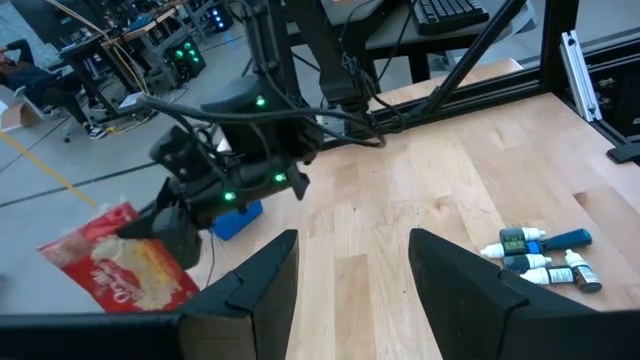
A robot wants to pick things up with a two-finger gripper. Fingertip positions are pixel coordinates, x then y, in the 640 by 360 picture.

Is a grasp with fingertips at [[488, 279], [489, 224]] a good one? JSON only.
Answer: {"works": false, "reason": "off_balance"}

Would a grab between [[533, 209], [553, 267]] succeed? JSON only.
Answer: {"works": false, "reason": "finger_hits_object"}

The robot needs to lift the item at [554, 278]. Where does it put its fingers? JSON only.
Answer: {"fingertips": [[535, 226], [537, 290]]}

